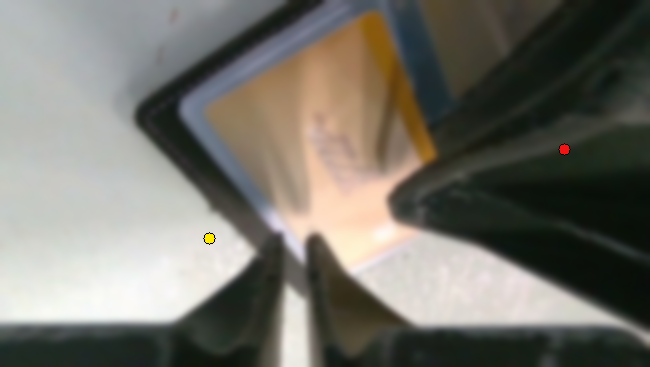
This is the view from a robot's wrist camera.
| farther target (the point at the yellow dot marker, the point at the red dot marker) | point at the yellow dot marker |
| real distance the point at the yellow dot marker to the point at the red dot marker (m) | 0.112 |
